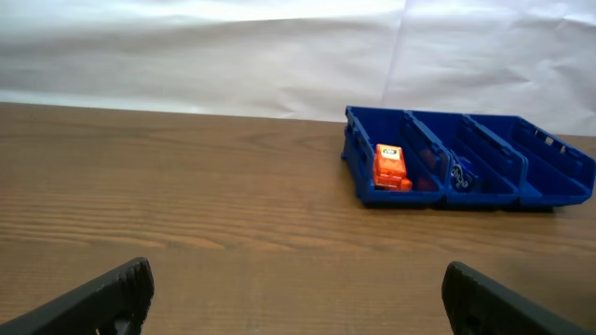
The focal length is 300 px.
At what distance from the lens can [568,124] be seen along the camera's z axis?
0.647m

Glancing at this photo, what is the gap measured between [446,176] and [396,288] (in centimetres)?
15.4

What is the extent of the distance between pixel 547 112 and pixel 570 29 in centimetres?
16.2

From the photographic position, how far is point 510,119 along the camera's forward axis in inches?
19.58

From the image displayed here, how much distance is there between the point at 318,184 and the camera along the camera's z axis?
1.421 feet

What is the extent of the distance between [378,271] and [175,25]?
50.5 centimetres

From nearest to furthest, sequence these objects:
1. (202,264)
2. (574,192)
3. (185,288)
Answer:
(185,288), (202,264), (574,192)

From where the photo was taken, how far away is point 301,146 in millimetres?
524

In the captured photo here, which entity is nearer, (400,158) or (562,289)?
(562,289)

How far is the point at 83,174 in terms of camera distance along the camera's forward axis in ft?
1.342

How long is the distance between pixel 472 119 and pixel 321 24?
0.295 meters

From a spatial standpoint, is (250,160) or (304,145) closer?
(250,160)

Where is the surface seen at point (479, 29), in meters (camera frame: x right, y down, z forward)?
(0.337, -0.250, 0.537)

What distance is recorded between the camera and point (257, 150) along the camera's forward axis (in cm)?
50.2

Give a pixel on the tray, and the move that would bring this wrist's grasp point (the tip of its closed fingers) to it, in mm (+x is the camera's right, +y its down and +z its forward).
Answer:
[484,197], offset (245, 2, 284)

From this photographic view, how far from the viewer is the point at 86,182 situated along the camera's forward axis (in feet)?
1.292

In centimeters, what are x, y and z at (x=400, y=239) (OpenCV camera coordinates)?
(12.8, 8.3, 35.1)

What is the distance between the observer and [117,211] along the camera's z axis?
354 mm

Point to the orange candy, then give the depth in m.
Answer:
(391, 167), 0.403 m
